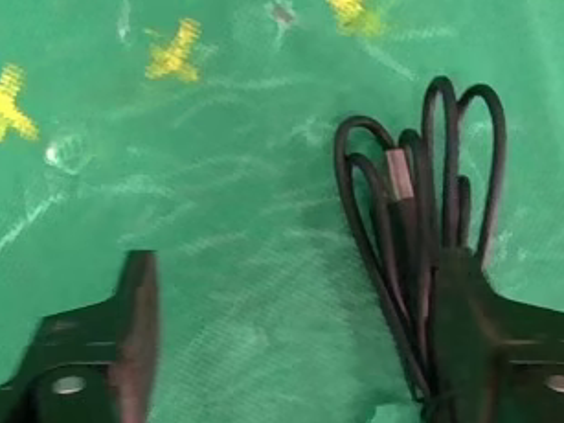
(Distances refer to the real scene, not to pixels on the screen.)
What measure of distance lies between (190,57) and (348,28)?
0.137 feet

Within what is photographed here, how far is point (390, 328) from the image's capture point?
20.7 centimetres

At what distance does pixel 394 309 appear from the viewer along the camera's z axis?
0.674 ft

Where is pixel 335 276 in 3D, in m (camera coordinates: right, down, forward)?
(0.014, 0.017, 0.208)

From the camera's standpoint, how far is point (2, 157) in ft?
0.658

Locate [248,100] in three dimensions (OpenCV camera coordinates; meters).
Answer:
(-0.009, -0.028, 0.208)

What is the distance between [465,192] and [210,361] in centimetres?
7.9

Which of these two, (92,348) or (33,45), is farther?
(33,45)

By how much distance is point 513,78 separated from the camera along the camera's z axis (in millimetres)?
216

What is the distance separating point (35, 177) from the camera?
20.1cm

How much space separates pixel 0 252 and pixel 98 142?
37 millimetres

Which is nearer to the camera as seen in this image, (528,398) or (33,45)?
(528,398)

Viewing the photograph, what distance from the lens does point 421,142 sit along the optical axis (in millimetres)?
206

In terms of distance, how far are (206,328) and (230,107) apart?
57mm

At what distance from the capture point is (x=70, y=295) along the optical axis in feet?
0.656

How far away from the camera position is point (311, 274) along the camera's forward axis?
0.207 m

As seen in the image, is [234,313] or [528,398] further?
[234,313]

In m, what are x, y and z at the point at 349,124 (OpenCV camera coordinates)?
(0.017, -0.022, 0.208)

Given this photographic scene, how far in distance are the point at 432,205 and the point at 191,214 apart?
6.1 centimetres

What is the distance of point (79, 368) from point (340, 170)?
10.7 centimetres

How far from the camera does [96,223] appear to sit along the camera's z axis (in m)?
0.202
